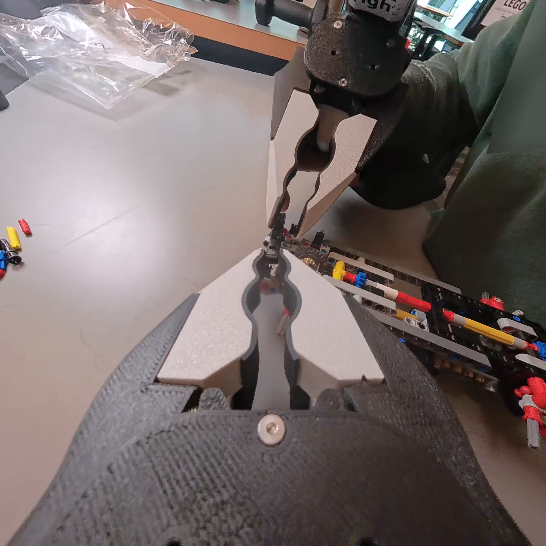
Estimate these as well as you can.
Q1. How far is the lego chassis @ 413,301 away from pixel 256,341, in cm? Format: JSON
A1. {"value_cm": 14.3}

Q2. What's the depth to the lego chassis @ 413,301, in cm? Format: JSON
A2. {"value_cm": 16.8}

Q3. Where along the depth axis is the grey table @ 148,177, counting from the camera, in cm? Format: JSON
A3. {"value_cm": 25.6}

